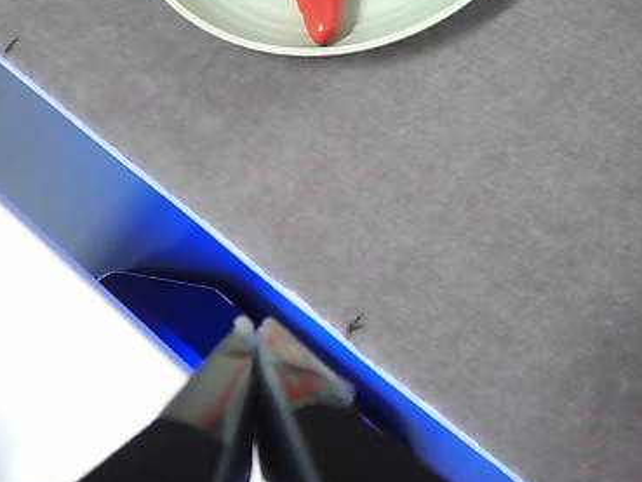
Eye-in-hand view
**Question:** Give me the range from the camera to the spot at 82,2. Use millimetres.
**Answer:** 374 millimeters

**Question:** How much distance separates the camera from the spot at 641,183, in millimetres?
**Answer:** 321 millimeters

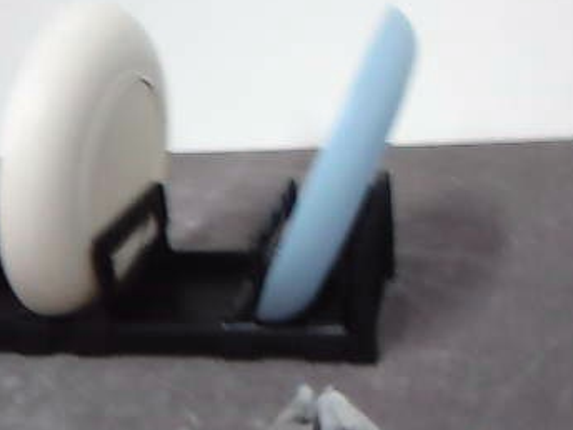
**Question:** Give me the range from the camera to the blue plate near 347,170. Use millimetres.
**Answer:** 361 millimeters

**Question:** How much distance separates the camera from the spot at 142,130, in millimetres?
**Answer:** 491 millimeters

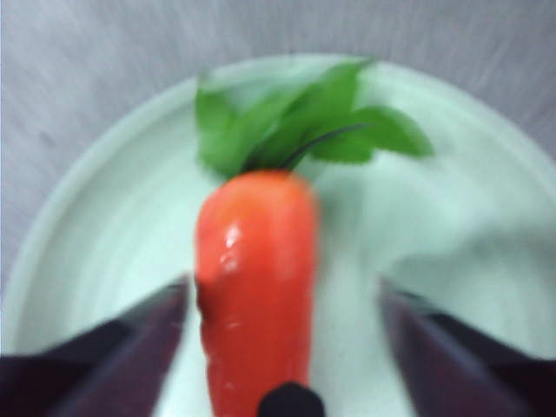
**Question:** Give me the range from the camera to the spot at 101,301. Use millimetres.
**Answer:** 162 millimeters

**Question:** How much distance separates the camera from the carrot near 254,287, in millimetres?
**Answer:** 111 millimeters

